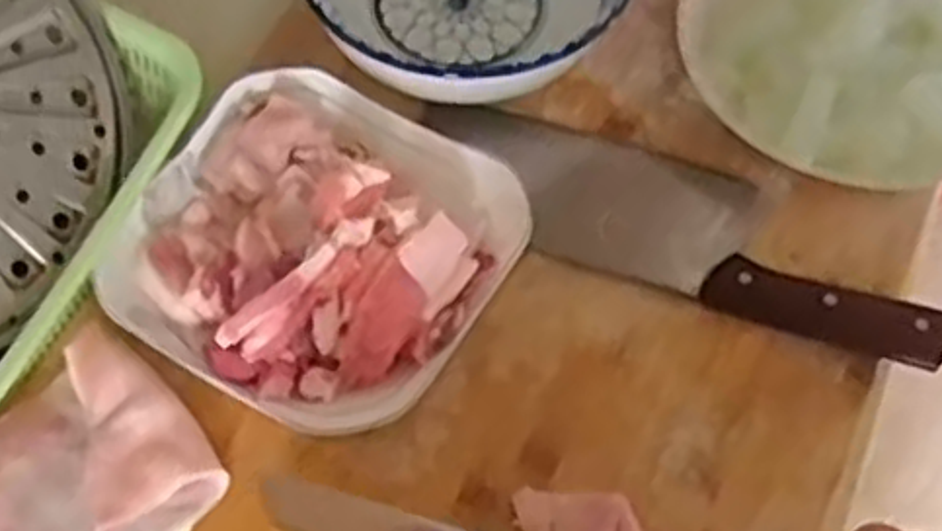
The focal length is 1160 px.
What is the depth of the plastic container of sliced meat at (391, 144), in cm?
58.0
